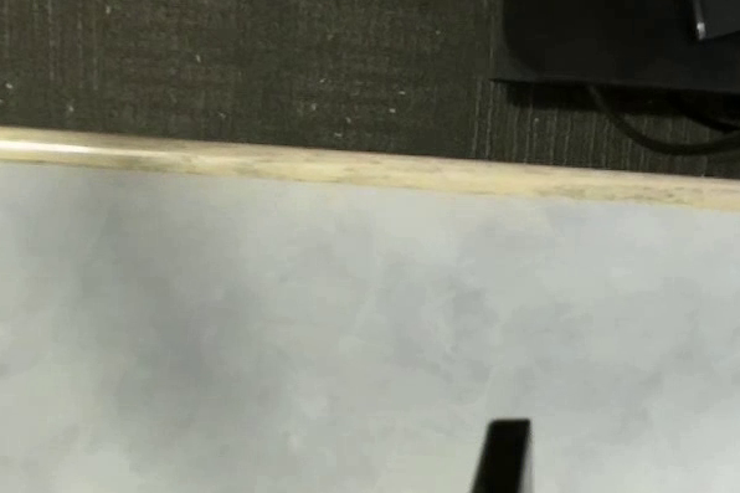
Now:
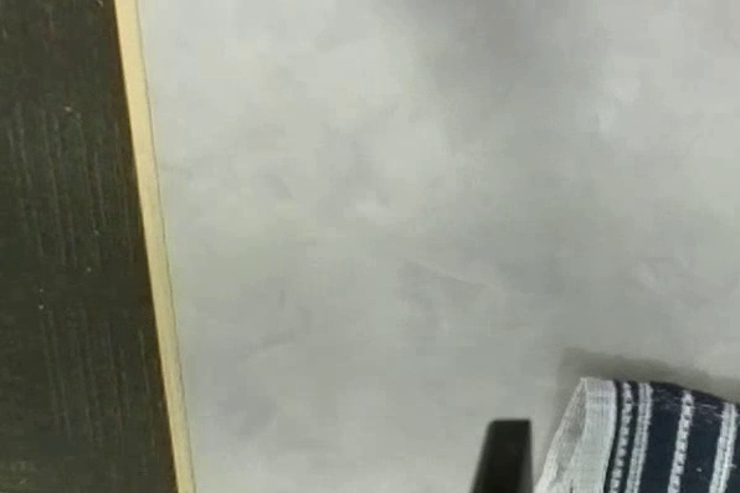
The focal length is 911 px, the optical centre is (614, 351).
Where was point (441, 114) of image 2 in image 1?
[123, 436]
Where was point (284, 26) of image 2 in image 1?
out of view
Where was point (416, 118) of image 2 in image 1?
[96, 441]
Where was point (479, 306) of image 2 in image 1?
out of view
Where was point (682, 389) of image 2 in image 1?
out of view
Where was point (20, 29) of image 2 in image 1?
out of view
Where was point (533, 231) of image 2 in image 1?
out of view
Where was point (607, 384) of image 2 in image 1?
out of view
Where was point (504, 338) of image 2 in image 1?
out of view
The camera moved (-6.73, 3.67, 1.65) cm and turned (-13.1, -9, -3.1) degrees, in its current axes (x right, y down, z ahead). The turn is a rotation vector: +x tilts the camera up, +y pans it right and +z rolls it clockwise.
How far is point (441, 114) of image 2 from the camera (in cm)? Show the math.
In image 1: (123, 436)
Lens distortion: small
Corrected for the turn = (123, 436) rotated by (13.1, 9, 3.1) degrees = (294, 206)
Shift in x = 294 - 441 = -147 px
Pixels from centre = 294 - 614 = -320 px
Depth = (focal length * move right - pixels from centre * move ahead) / shift = (911 * (-6.73) - (-320) * 1.65) / (-147) = (-6131.03 - (-528)) / (-147) = -5603.03 / (-147) = 38.1 cm
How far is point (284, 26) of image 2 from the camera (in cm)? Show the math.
In image 1: out of view, so can't triangulate
Depth by eye ~ 37.5 cm
